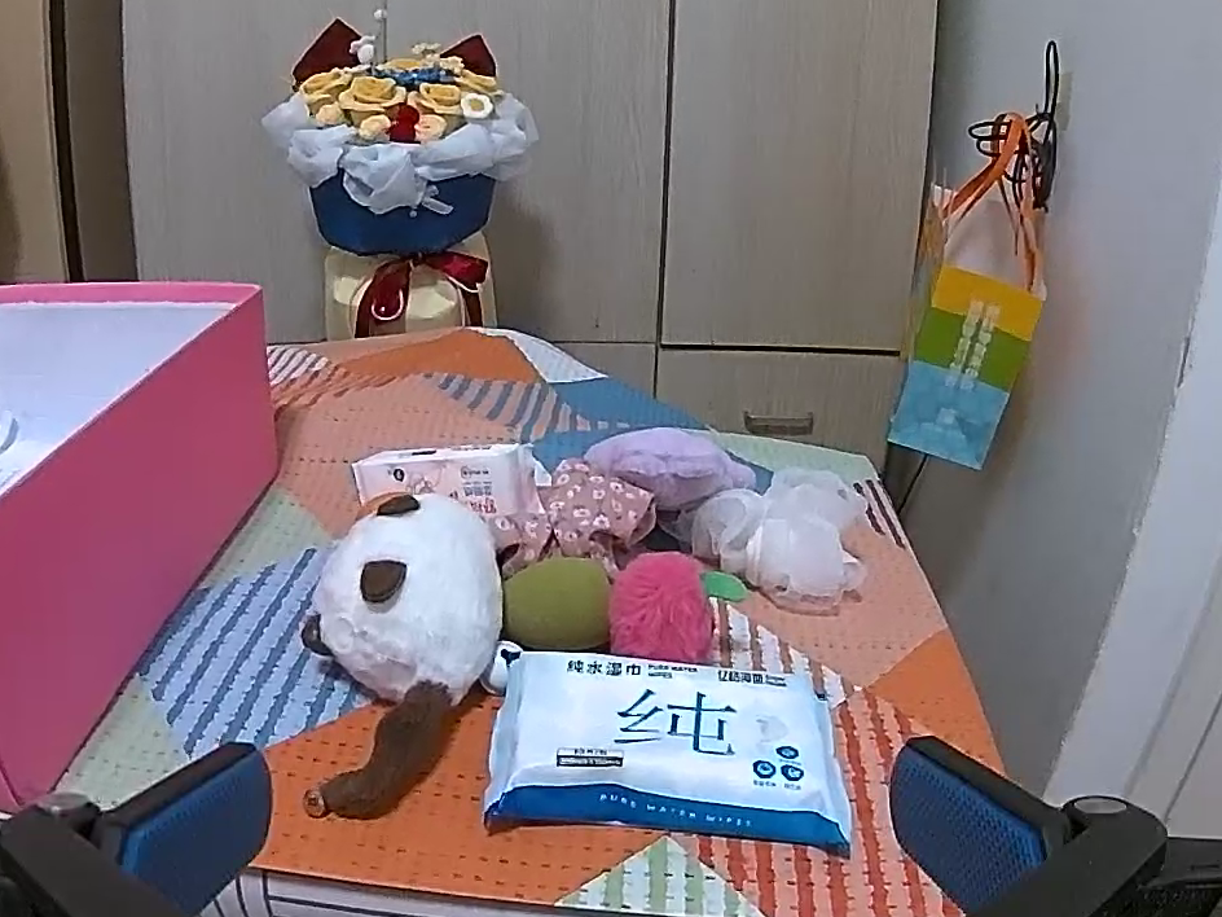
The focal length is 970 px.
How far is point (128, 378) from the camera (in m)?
0.513
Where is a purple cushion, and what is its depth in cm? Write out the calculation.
Location: (669, 460)
Endpoints: (653, 495), (699, 430)
Apparent span = sqrt((699 - 653)^2 + (495 - 430)^2) = 80 px
True span: about 3.7 cm
Distance from the camera = focal length * true span / apparent span = 970 * 3.7 / 80 = 44.9 cm
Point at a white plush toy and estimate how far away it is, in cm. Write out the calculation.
Location: (417, 596)
Endpoints: (397, 494), (408, 790)
Apparent span = sqrt((408 - 397)^2 + (790 - 494)^2) = 296 px
True span: about 11.1 cm
Distance from the camera = focal length * true span / apparent span = 970 * 11.1 / 296 = 36.4 cm
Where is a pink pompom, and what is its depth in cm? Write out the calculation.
Location: (663, 609)
Endpoints: (663, 549), (663, 661)
Apparent span = 661 - 549 = 112 px
True span: about 4.3 cm
Distance from the camera = focal length * true span / apparent span = 970 * 4.3 / 112 = 37.2 cm
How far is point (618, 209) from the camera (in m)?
1.187
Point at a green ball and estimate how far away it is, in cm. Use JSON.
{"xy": [559, 602], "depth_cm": 38.8}
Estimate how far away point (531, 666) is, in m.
0.361
